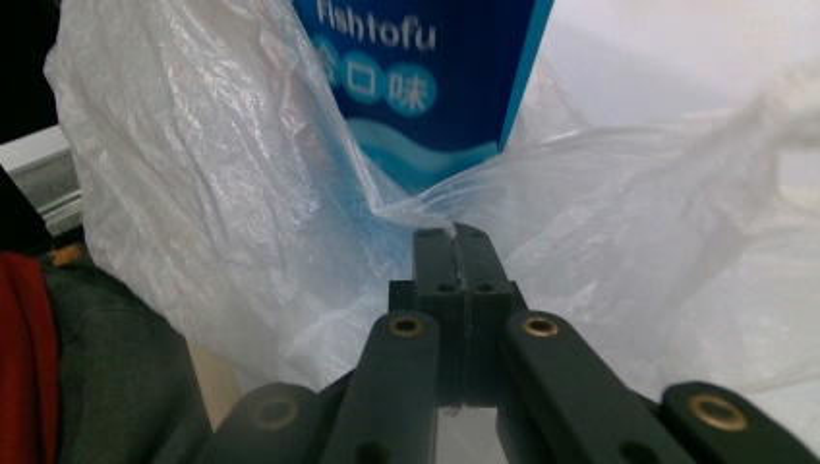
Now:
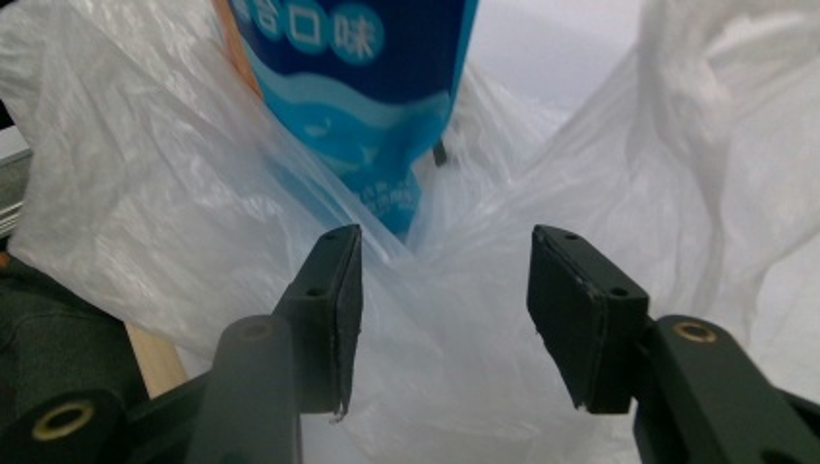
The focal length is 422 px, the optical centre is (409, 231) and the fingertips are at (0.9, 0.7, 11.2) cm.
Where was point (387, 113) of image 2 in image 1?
[436, 158]
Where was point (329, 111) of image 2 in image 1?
[380, 152]
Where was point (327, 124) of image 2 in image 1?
[378, 163]
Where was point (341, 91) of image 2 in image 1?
[392, 137]
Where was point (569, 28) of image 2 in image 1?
[625, 45]
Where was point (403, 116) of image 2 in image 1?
[451, 162]
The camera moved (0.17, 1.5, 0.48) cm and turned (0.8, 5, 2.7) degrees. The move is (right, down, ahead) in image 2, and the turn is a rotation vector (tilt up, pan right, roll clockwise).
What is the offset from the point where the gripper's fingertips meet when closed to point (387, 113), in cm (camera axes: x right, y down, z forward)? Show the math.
Same point in image 1: (436, 158)
Lens distortion: small
Without the rotation = (436, 158) rotated by (-0.8, -5, -2.7) degrees = (396, 164)
Shift in y = 164 − 113 = 51 px
Pixels from centre = 164 − 231 = -67 px
Depth = (focal length × move down − pixels from centre × move ahead) ÷ shift = (422 × 1.5 − (-67) × 0.48) ÷ 51 = (633 − (-32.16)) ÷ 51 = 665.16 ÷ 51 = 13.0 cm
Right of the camera = (x − centre x) × depth ÷ focal length = (387 − 409) × 13.0 ÷ 422 = -0.7 cm
Down from the camera = (y − centre y) × depth ÷ focal length = (113 − 231) × 13.0 ÷ 422 = -3.6 cm
Offset = (right, down, depth) − fingertips = (-0.7, -3.6, 13.0) − (0.9, 0.7, 11.2) = (-1.6, -4.3, 1.8) cm
Between the fingers? no
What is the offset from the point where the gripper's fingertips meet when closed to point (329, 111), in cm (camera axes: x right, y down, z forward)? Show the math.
Same point in image 1: (380, 152)
Lens distortion: small
Without the rotation = (380, 152) rotated by (-0.8, -5, -2.7) degrees = (339, 160)
Shift in y = 160 − 111 = 49 px
Pixels from centre = 160 − 231 = -71 px
Depth = (focal length × move down − pixels from centre × move ahead) ÷ shift = (422 × 1.5 − (-71) × 0.48) ÷ 49 = (633 − (-34.08)) ÷ 49 = 667.08 ÷ 49 = 13.6 cm
Right of the camera = (x − centre x) × depth ÷ focal length = (329 − 409) × 13.6 ÷ 422 = -2.6 cm
Down from the camera = (y − centre y) × depth ÷ focal length = (111 − 231) × 13.6 ÷ 422 = -3.9 cm
Offset = (right, down, depth) − fingertips = (-2.6, -3.9, 13.6) − (0.9, 0.7, 11.2) = (-3.5, -4.6, 2.4) cm
Between the fingers? no
